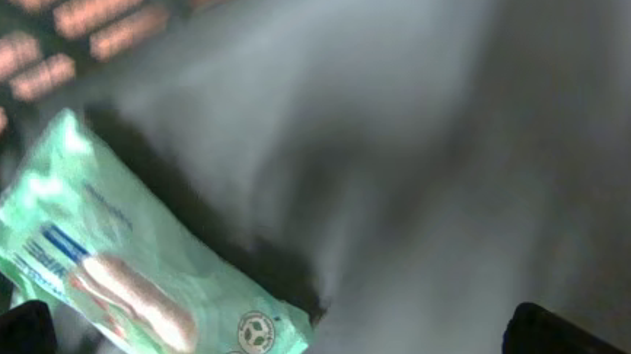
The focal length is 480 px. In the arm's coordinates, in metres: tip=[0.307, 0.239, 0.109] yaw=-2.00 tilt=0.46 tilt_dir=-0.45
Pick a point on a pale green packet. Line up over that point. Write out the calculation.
Pale green packet: at (89, 244)
Going straight down, the gripper lands at: (272, 249)
Error right in the image ≈ -0.058 m
Error up in the image ≈ 0.009 m
Image right, in the arm's axes = (cos(yaw), sin(yaw)) = (cos(-2.00), sin(-2.00)) = (-0.416, -0.909)
Image up, in the arm's axes = (-sin(yaw), cos(yaw)) = (0.909, -0.416)
Move = error right × image right + error up × image up = -0.058 × (-0.416, -0.909) + 0.009 × (0.909, -0.416) = (0.032, 0.049) m
New position = tip + move = (0.307, 0.239) + (0.032, 0.049) = (0.339, 0.288) m
Distance to move = √(0.032² + 0.049²) = 0.059 m
Lined up already (within 0.02 m)? 0.059 ≥ 0.02, so no
